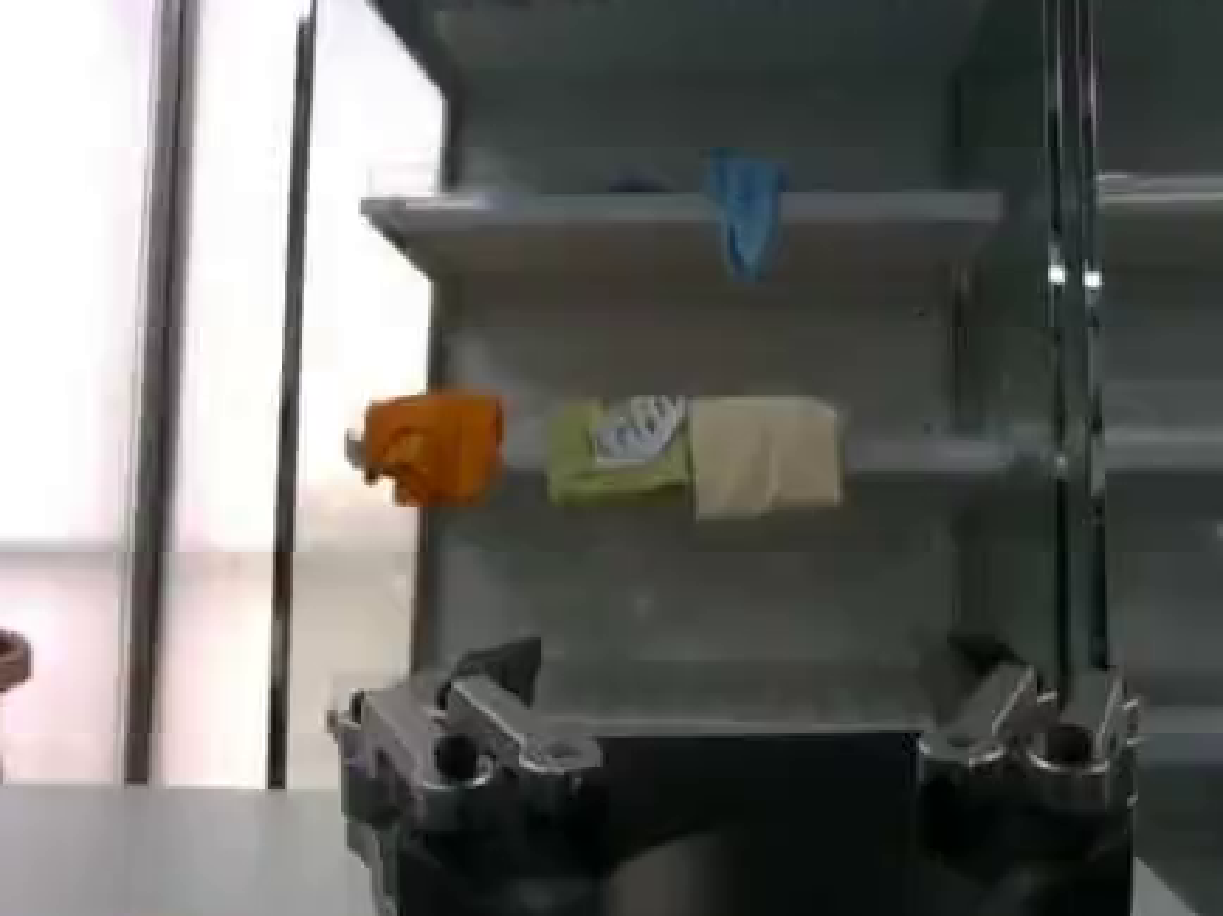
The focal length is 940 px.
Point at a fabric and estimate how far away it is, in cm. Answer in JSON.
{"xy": [615, 441], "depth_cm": 122.6}
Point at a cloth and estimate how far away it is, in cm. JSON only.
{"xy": [765, 438], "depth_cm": 121.6}
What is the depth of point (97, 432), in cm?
196.7
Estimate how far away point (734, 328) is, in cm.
162.2
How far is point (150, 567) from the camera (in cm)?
191.1
